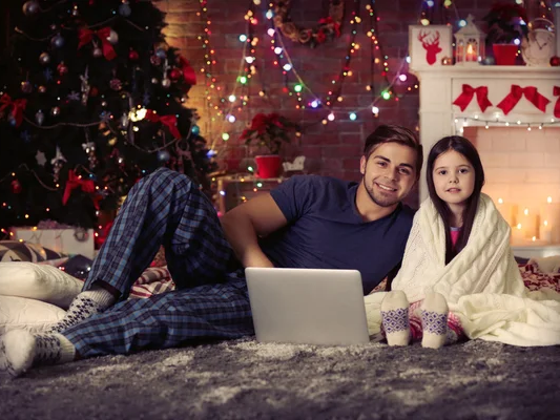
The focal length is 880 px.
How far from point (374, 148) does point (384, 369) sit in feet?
2.71

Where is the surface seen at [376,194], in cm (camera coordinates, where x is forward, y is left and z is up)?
(260, -29, 5)

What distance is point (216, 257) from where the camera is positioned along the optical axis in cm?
252

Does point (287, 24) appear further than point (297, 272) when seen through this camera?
Yes

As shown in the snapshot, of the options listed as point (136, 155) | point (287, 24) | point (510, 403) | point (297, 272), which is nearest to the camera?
point (510, 403)

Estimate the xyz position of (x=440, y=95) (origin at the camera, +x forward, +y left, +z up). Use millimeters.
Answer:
(5127, -941, 673)

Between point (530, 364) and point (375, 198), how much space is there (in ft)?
2.41

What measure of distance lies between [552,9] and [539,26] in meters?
0.20

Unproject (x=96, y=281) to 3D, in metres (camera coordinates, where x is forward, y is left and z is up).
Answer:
(2.27, 0.48, -0.19)

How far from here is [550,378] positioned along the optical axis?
195 centimetres

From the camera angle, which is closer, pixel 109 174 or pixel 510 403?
pixel 510 403

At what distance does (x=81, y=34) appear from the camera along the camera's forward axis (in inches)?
180

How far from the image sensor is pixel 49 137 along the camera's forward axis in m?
4.64

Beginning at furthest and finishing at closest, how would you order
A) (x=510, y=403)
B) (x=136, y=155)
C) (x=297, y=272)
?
(x=136, y=155) > (x=297, y=272) > (x=510, y=403)

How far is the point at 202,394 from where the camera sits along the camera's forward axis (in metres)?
1.85

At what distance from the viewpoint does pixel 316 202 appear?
2.70 m

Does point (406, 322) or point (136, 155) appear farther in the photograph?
point (136, 155)

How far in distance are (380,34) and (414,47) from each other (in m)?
0.54

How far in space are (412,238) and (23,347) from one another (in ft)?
3.78

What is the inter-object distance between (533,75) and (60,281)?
3432 mm

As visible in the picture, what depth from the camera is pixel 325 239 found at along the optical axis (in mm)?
2665

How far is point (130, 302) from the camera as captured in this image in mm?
2300

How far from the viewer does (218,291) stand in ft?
8.11
